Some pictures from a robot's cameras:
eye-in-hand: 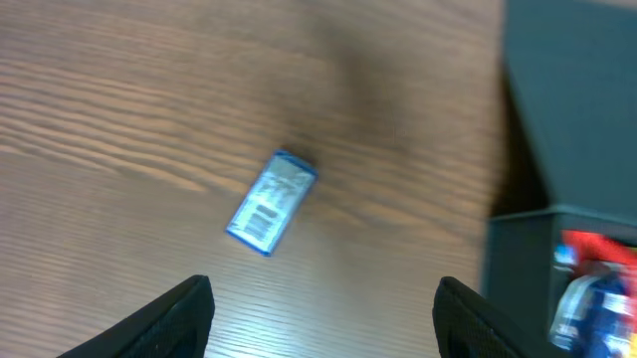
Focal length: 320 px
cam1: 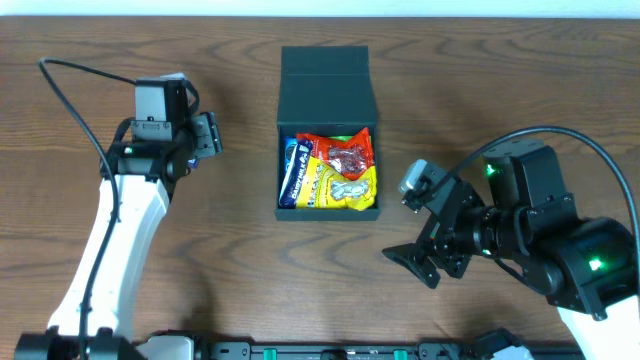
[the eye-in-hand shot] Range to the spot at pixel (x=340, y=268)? 265 mm
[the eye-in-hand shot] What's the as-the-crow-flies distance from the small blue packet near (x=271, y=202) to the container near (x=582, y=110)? 266 mm
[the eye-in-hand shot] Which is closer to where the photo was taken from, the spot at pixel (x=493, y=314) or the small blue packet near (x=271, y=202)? the spot at pixel (x=493, y=314)
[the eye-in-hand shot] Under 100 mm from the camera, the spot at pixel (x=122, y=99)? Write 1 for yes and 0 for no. 0
